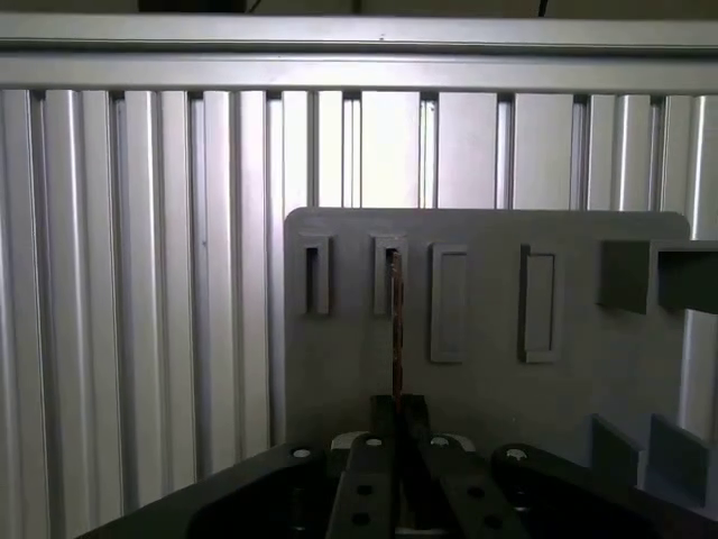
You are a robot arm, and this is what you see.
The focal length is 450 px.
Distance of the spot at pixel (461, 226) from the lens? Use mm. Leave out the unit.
219
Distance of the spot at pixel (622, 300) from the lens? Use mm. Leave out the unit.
206
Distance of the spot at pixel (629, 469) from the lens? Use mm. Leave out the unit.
201
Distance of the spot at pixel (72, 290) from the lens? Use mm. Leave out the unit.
227
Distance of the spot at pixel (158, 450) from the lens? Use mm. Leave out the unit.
234
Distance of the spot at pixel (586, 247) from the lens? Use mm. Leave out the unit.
222
